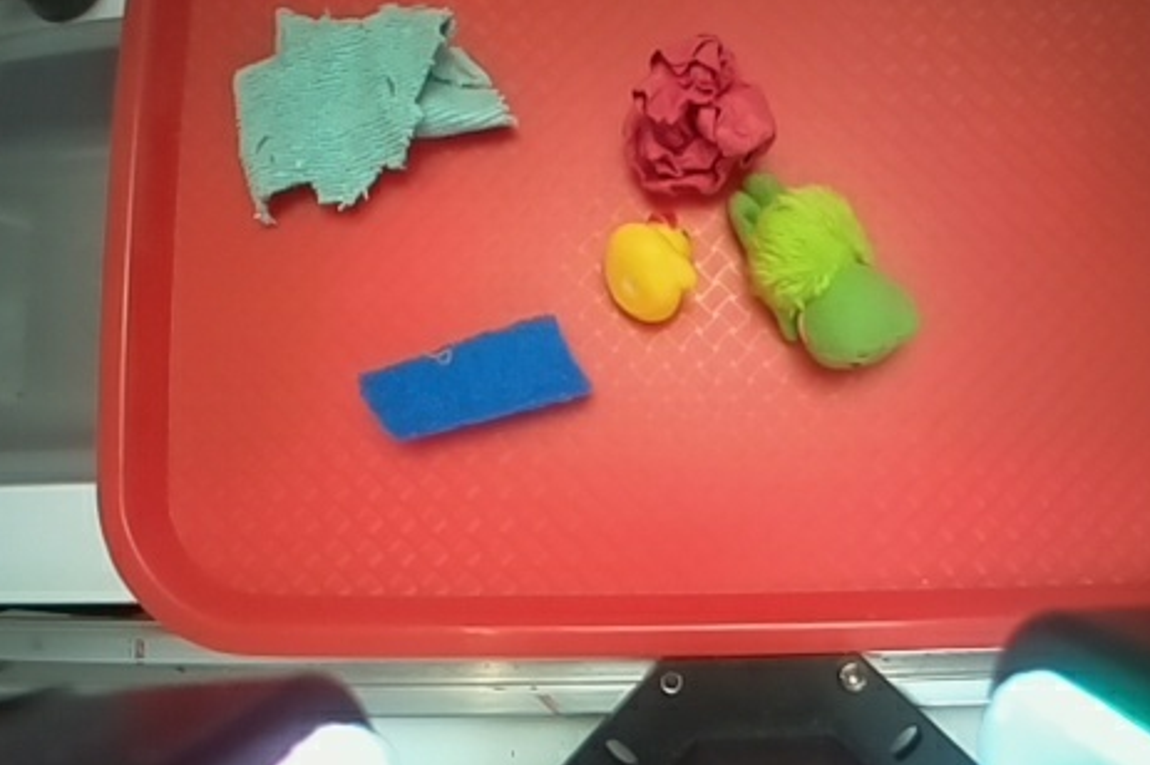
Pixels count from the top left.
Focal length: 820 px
Tell me the width of the yellow duck in the real world.
approx. 3.0 cm
Depth of the dark-red fabric ball from the viewer?
approx. 26.3 cm
How far are the green plush toy @ x=820, y=279 and the bright blue sponge @ x=473, y=378 from each other?
approx. 11.7 cm
